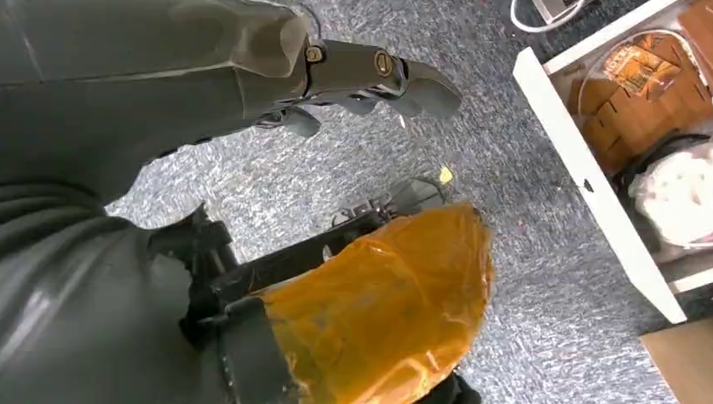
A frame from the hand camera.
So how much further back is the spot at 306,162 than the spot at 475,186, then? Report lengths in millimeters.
125 mm

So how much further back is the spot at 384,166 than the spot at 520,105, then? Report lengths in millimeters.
108 mm

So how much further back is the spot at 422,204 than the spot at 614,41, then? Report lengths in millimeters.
196 mm

